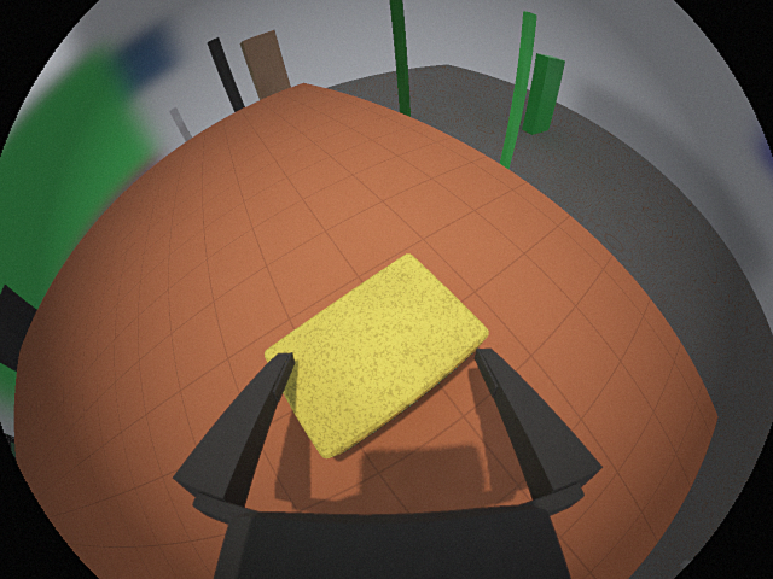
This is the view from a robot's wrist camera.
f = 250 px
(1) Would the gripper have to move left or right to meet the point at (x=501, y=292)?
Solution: Easy: right.
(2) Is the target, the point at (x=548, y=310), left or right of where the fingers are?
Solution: Easy: right.
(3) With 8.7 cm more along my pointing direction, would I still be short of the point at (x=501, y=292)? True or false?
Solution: false
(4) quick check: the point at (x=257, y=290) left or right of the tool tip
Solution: Left for the point at (x=257, y=290).
